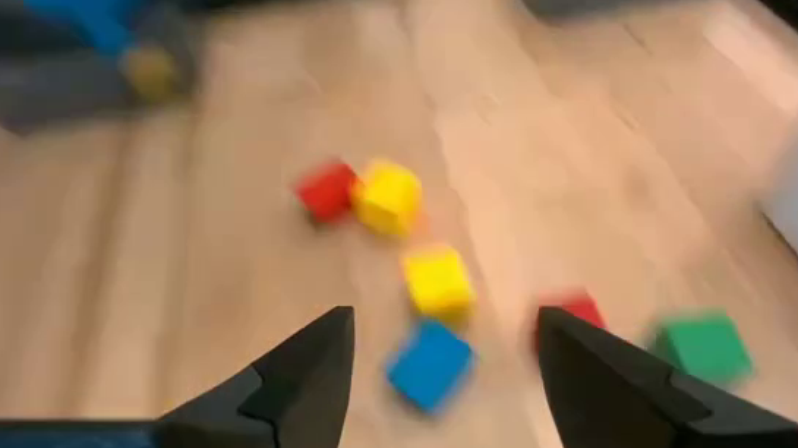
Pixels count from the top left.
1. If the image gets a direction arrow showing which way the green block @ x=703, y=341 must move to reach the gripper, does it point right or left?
Left.
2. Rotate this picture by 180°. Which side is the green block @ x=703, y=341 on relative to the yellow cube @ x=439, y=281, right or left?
Left.
